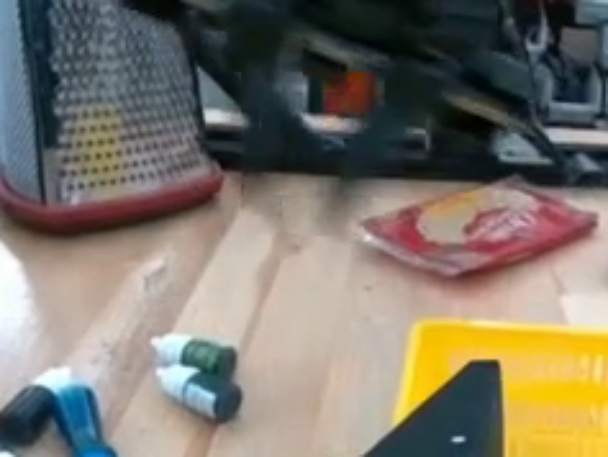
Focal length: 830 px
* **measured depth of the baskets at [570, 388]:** 37.7cm
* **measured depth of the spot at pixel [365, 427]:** 40.9cm
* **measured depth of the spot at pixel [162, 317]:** 51.7cm
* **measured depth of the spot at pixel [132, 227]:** 63.9cm
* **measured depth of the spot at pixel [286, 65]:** 34.0cm
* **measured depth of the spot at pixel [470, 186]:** 70.3cm
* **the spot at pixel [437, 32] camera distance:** 33.7cm
